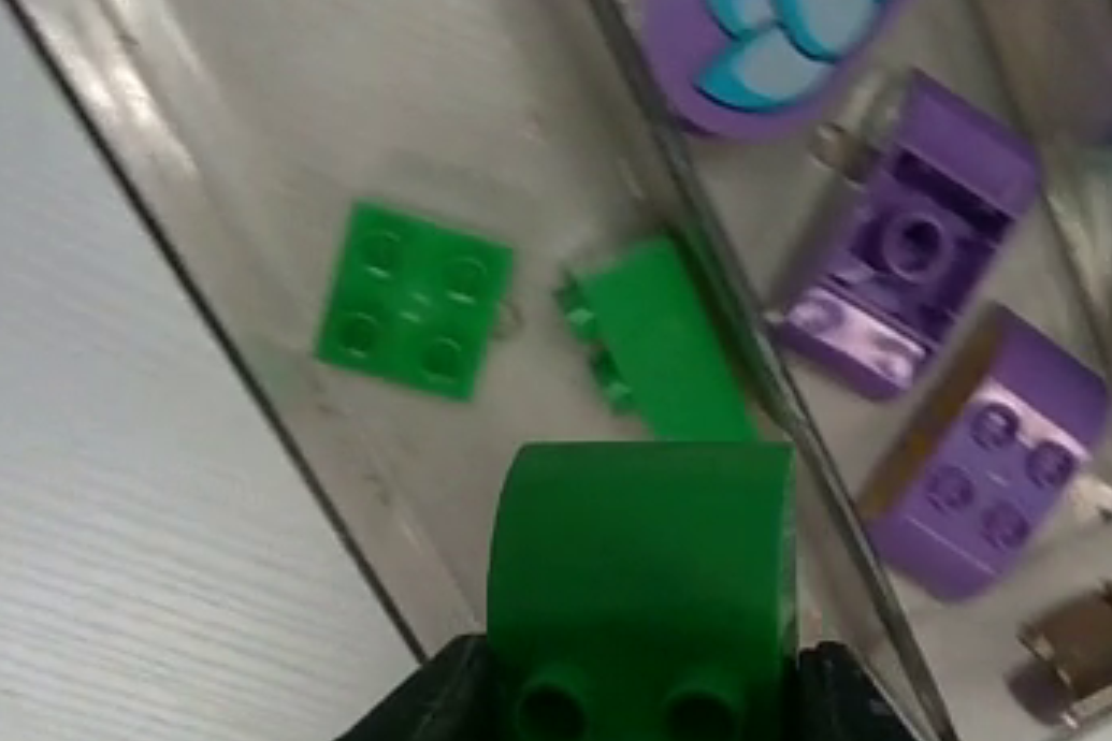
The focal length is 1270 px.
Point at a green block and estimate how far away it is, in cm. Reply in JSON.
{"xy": [655, 349], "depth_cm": 23.2}
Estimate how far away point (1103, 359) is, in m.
0.285
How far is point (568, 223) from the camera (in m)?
0.256
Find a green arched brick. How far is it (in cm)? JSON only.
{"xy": [643, 578], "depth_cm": 13.1}
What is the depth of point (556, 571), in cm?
13.3
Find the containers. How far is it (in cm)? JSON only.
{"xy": [182, 24], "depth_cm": 23.4}
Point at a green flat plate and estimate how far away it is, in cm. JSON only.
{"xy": [414, 291], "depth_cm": 22.2}
